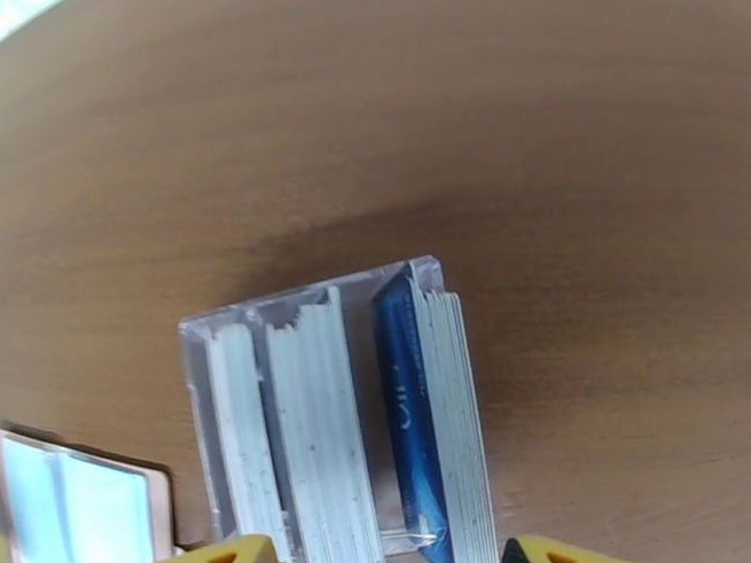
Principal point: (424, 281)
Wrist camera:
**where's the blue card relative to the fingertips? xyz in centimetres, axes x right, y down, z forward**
[-0.5, -3.4, 4.9]

